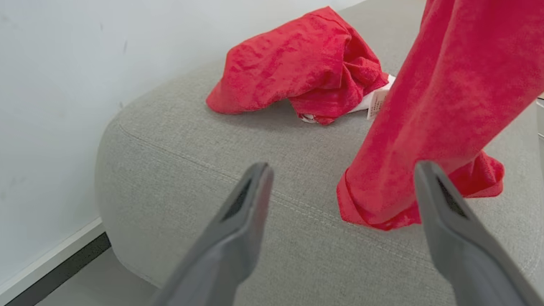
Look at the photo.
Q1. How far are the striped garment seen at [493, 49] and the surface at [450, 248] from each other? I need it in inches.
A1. 4.8

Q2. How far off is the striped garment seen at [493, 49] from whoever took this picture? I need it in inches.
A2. 6.0

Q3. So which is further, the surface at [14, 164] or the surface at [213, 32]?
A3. surface at [213, 32]

